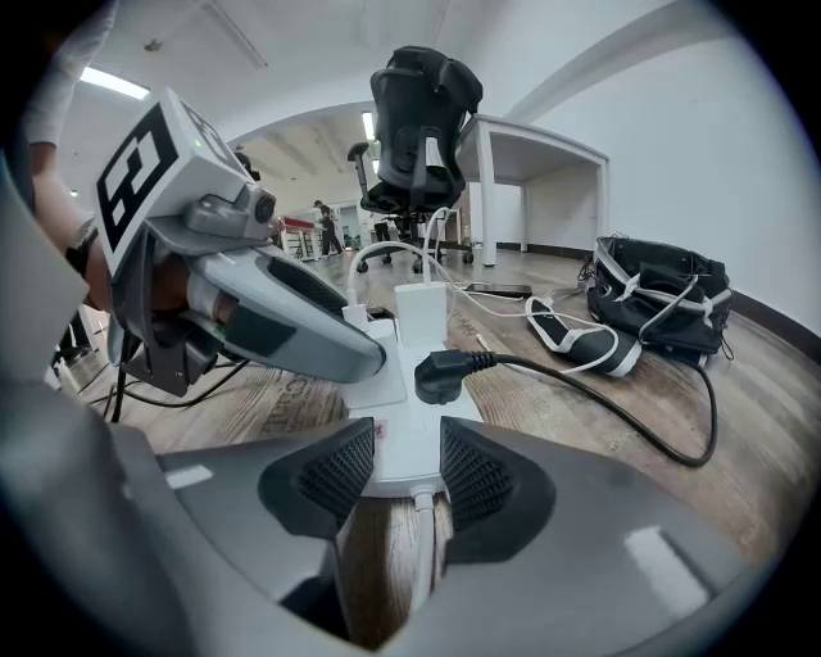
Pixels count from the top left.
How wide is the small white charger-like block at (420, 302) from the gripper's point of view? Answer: Approximately 50 mm.
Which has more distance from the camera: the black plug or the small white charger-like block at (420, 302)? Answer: The small white charger-like block.
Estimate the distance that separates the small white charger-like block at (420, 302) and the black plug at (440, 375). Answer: Approximately 86 mm.
